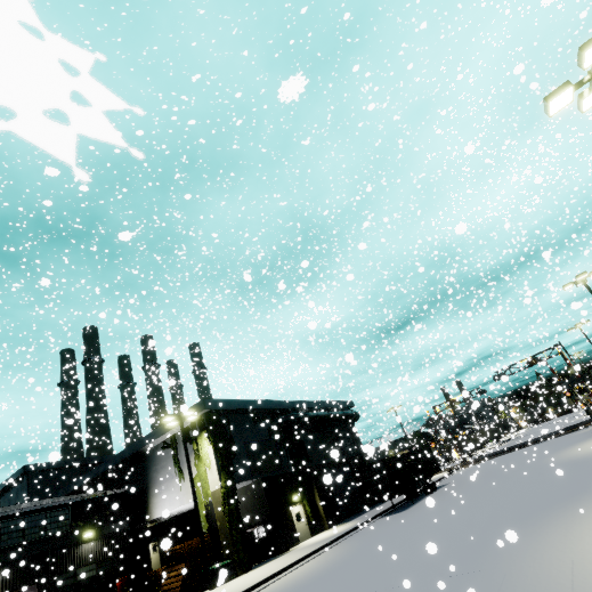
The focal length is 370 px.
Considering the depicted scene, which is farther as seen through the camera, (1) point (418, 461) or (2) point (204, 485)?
(1) point (418, 461)

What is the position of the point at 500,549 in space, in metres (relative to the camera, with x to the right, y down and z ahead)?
(5.63, 7.03, 9.73)

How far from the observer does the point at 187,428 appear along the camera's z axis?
2642 cm

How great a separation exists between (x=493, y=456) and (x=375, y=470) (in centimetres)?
2738

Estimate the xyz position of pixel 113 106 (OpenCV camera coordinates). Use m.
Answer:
(-0.13, -0.14, 0.27)

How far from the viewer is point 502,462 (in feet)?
113

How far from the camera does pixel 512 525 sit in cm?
1167

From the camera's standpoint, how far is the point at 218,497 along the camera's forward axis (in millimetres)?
22544

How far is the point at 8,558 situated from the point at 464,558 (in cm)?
2524

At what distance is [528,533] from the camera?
33.6 feet

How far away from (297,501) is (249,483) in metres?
4.44

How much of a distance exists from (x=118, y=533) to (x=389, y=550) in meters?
21.0

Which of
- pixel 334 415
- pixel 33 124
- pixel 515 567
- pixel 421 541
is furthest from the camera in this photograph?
pixel 334 415

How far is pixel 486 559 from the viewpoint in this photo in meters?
9.32

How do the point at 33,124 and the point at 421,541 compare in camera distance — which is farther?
the point at 421,541

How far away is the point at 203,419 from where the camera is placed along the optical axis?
24898mm

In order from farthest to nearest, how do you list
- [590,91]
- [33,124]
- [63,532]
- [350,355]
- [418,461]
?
[418,461] > [63,532] > [590,91] > [350,355] > [33,124]

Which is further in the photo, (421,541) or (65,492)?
(65,492)

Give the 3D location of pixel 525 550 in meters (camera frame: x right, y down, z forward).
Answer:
(5.83, 6.50, 8.97)

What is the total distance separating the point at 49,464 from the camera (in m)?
41.2

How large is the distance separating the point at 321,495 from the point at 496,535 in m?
21.0

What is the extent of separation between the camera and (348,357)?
6263 millimetres

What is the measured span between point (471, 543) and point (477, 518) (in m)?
3.95
